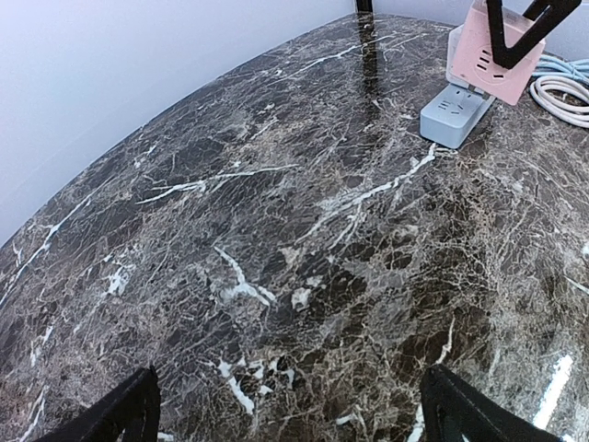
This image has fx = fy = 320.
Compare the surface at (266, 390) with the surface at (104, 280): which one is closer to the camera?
The closer one is the surface at (266, 390).
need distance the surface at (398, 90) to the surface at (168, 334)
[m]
The distance is about 0.350 metres.
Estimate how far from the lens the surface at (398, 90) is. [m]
Its depth is about 0.342 metres.
